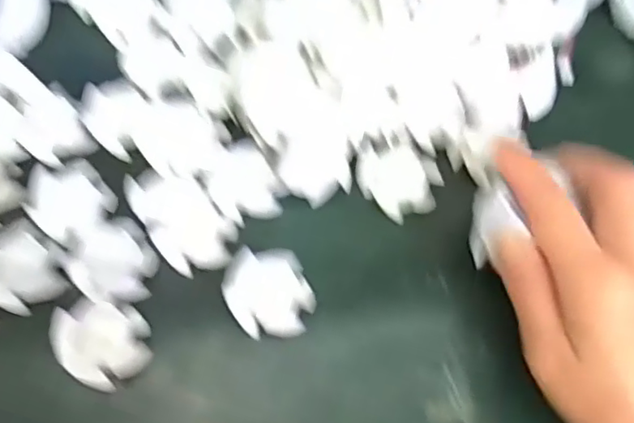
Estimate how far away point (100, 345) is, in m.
0.271
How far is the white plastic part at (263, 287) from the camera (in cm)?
30.0
